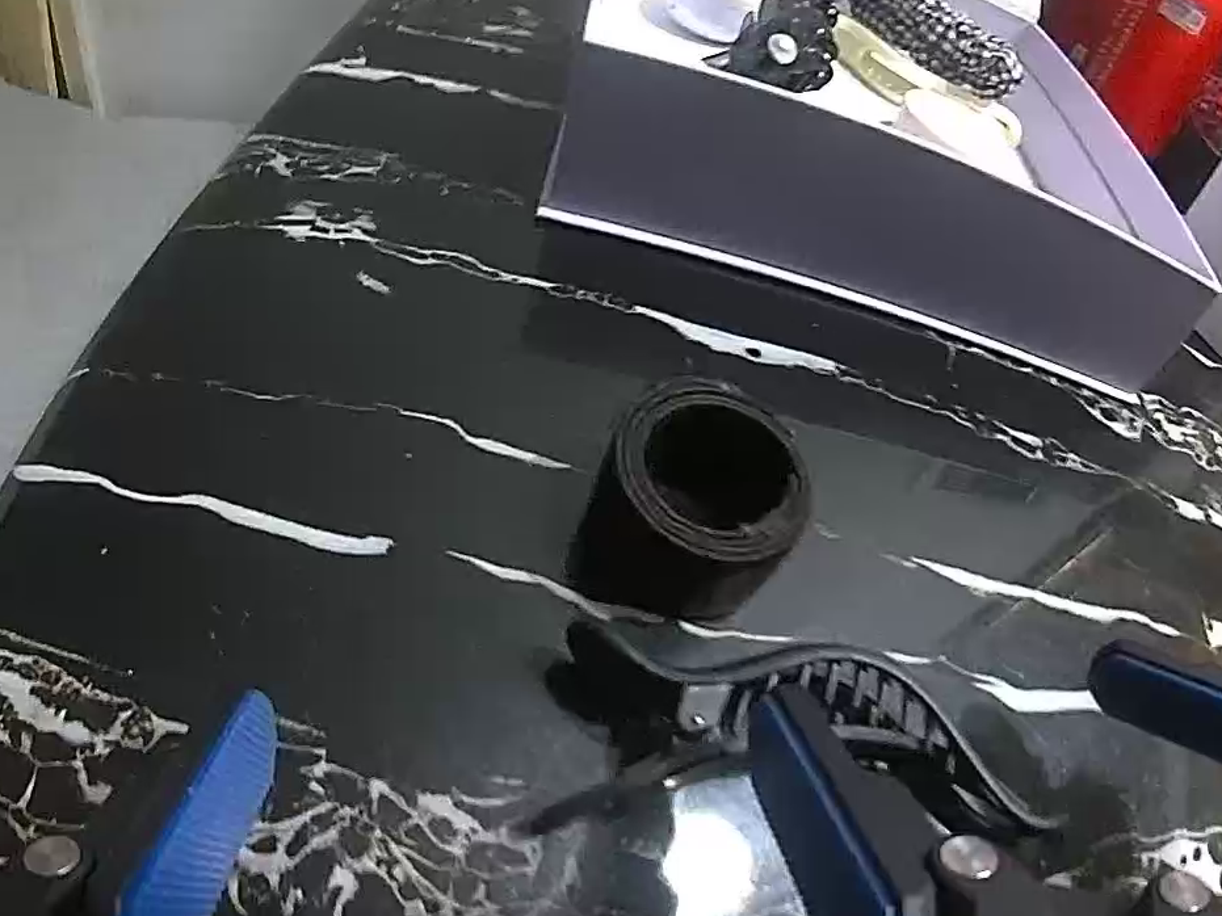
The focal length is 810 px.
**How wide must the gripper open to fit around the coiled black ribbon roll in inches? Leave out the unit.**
1.5

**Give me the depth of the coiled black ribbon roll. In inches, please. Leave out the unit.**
6.7

